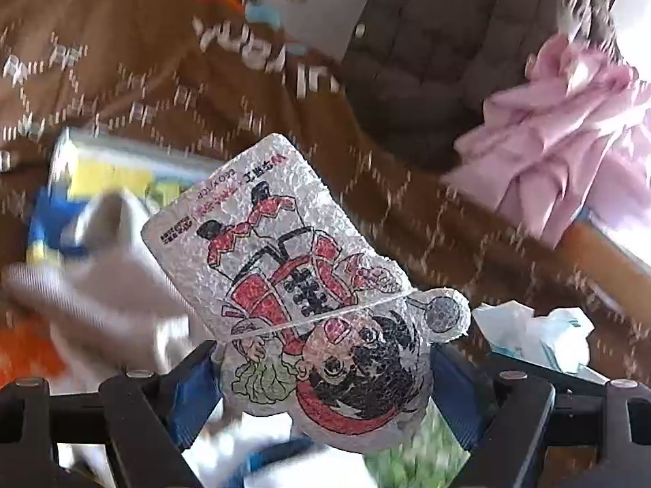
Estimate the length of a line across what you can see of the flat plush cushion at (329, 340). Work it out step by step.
Actual size ~ 9.0 cm
Opposite edges: (175, 201), (421, 422)
Size in pixels = sqrt((421 - 175)**2 + (422 - 201)**2) = 331 px
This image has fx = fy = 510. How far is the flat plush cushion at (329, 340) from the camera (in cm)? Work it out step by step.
Depth = focal length * actual size / size in pixels = 510 * 9.0 / 331 = 13.9 cm
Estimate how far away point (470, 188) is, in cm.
69.8
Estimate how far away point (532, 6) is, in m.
0.797
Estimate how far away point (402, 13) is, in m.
0.933
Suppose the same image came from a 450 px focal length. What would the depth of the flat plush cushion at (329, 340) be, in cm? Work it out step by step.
Depth = focal length * actual size / size in pixels = 450 * 9.0 / 331 = 12.2 cm
